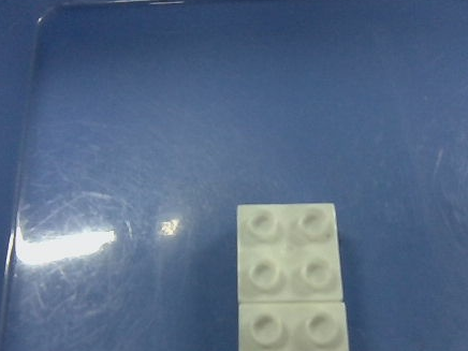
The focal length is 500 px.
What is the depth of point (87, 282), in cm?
17.1
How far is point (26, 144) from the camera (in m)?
0.193
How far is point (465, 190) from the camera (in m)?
0.188
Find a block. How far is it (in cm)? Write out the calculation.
Position in the image: (288, 247)
Opposite edges: (237, 253), (338, 253)
Size in the image = 338 - 237 = 101 px
Real size ≈ 3.1 cm
Distance = focal length · real size / size in the image = 500 · 3.1 / 101 = 15.3 cm
